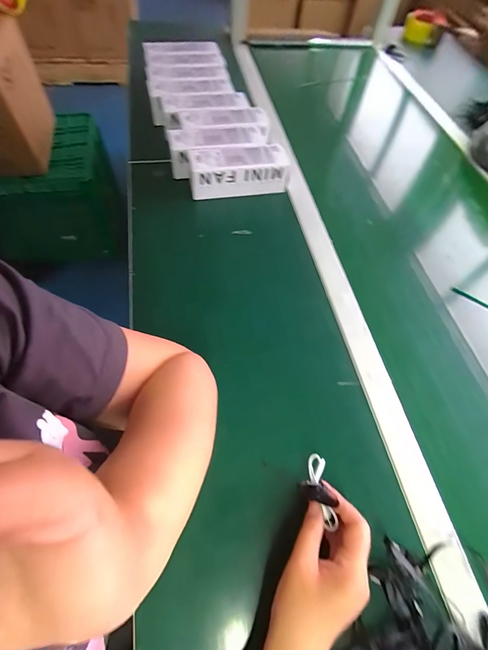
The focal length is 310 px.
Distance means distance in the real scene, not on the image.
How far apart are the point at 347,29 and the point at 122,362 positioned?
283.5cm

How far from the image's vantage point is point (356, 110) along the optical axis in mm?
1169

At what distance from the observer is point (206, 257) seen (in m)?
0.55

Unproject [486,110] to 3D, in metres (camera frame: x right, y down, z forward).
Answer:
(0.587, -0.520, 0.751)

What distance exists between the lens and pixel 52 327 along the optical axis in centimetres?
22.3

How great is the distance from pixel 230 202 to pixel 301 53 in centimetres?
73.6

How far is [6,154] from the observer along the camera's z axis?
3.433 ft

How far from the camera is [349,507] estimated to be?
0.29 meters

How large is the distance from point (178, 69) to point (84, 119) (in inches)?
32.00

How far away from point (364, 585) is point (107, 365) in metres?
0.28

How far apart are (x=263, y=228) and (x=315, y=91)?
2.937ft

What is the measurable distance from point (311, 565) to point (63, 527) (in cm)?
25.6

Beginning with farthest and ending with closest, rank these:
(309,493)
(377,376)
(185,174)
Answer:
(185,174) → (377,376) → (309,493)

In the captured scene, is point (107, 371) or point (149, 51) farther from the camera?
point (149, 51)

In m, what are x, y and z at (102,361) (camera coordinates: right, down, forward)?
(-0.112, 0.029, 0.246)

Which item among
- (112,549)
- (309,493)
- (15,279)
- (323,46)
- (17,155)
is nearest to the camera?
(112,549)

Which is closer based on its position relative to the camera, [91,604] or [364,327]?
[91,604]

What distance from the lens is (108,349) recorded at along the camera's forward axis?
0.25m

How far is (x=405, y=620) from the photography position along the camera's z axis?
293mm

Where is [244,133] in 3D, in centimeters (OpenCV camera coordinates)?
(0.0, -36.9, 59.5)

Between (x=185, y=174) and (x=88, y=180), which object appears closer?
(x=185, y=174)

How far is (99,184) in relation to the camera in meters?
1.12

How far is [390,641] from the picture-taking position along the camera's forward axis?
0.897 feet
